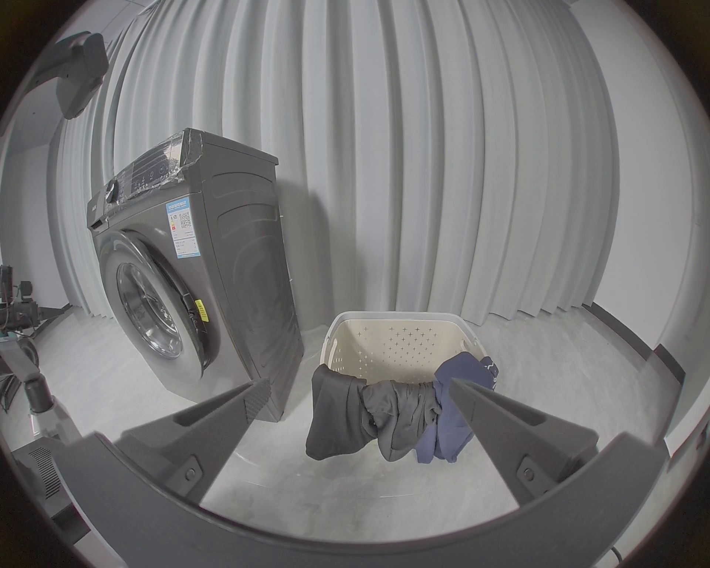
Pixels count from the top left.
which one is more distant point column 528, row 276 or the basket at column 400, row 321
My answer is point column 528, row 276.
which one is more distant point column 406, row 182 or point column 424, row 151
My answer is point column 406, row 182.
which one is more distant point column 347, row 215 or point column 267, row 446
My answer is point column 347, row 215.
